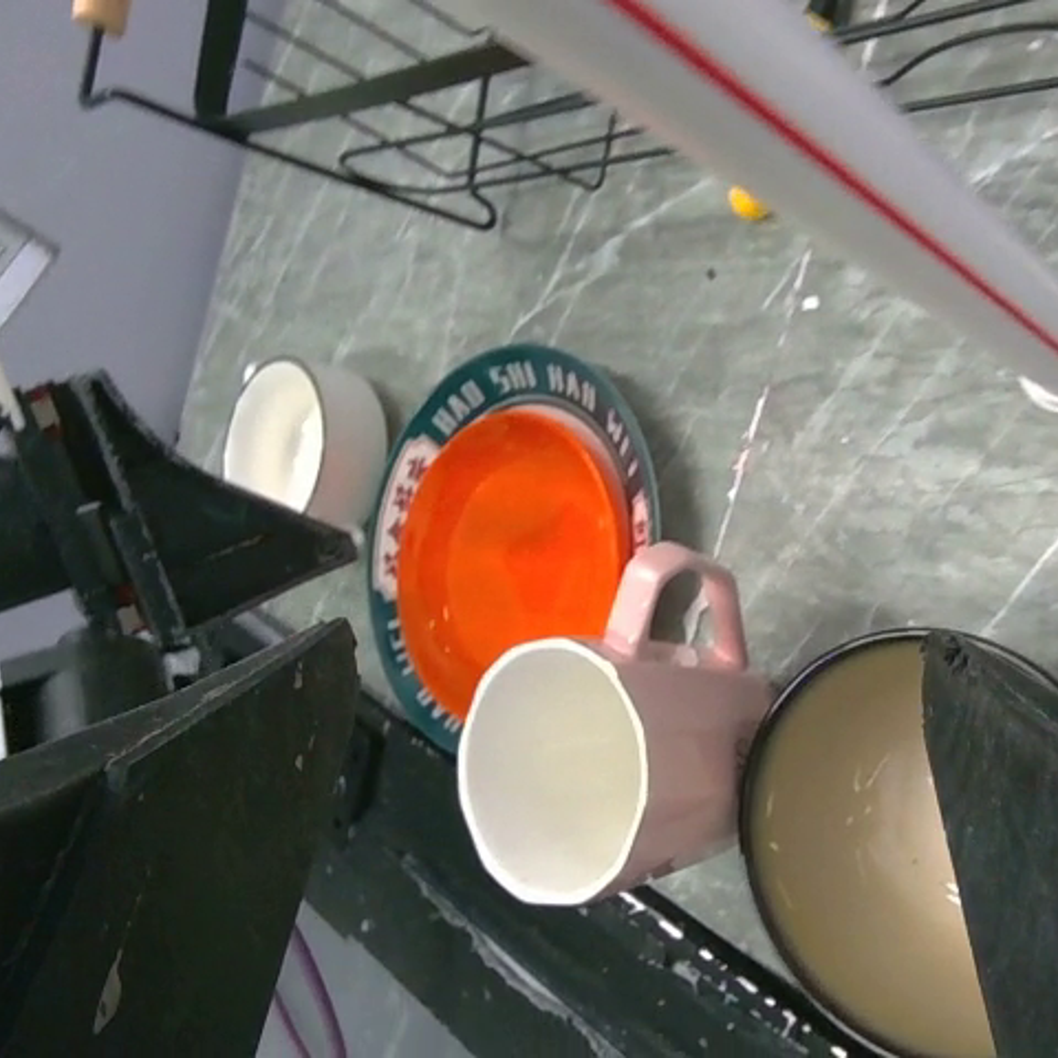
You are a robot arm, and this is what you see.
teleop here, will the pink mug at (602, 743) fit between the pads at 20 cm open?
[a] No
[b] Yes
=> b
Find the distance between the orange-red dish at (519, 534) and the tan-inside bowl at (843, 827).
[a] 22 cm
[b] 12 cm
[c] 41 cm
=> a
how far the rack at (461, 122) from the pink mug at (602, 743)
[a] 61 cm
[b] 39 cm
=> b
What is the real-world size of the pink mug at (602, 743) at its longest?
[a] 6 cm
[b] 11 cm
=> b
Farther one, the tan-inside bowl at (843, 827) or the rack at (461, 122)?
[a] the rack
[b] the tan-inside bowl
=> a
